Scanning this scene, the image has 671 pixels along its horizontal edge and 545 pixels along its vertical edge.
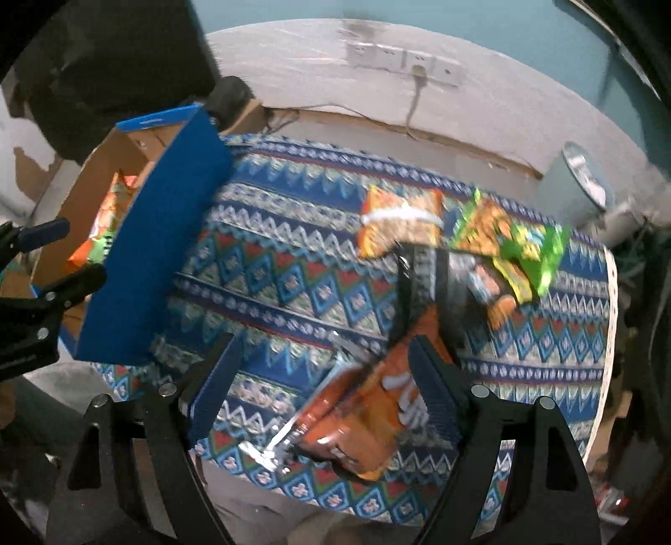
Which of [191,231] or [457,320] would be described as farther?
[191,231]

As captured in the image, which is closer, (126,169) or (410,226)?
(410,226)

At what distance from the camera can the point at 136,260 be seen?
213 millimetres

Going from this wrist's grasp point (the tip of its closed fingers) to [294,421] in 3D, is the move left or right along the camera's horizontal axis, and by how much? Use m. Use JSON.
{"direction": "left", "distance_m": 0.028}

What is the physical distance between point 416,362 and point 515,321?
24.0 centimetres

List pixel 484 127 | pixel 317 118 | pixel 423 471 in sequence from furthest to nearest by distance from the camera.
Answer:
1. pixel 317 118
2. pixel 484 127
3. pixel 423 471

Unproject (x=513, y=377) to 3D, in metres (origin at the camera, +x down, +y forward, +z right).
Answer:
(0.123, 0.224, 0.220)

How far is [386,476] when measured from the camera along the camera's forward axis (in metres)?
0.190

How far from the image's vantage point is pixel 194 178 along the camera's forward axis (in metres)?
0.267

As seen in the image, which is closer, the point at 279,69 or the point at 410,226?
the point at 410,226

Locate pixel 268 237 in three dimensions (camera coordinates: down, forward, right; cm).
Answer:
(-3.8, 28.6, -6.3)

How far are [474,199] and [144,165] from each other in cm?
54.3

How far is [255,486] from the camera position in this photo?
0.194m

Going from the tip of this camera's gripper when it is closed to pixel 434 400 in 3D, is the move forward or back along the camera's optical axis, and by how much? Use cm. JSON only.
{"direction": "back", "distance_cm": 5.0}

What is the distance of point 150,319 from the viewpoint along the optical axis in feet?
0.815

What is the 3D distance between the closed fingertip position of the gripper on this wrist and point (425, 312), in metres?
0.115

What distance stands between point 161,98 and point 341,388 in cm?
91.0

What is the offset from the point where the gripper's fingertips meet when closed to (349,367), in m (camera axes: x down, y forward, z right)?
(0.050, 0.094, 0.022)

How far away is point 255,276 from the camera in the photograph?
273 millimetres

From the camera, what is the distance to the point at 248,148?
33.4cm

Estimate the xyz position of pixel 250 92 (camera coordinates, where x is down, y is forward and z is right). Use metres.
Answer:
(-0.692, 0.795, -0.286)

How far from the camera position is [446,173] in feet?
2.429

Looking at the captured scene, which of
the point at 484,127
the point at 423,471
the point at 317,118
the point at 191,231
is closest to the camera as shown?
the point at 423,471

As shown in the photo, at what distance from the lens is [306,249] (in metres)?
0.285

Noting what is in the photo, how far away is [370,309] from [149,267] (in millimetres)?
243

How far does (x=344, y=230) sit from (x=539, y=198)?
0.775 metres

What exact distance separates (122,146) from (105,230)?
0.676 feet
